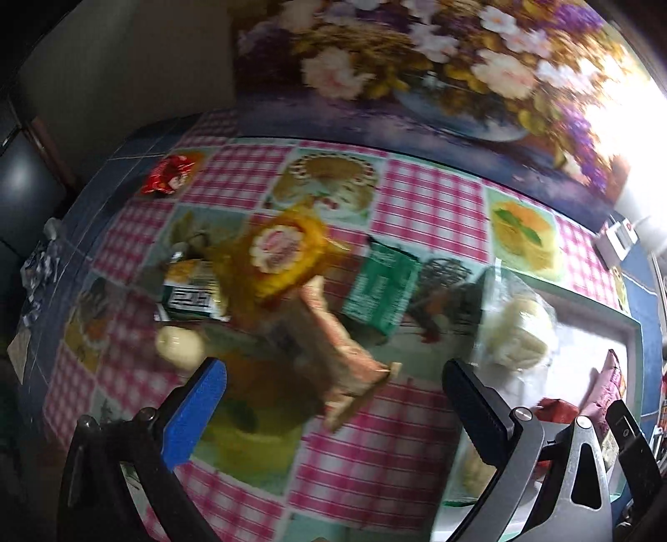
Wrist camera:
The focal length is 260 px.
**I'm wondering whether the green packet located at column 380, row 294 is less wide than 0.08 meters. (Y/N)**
Y

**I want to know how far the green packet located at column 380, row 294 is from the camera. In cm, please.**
18.4

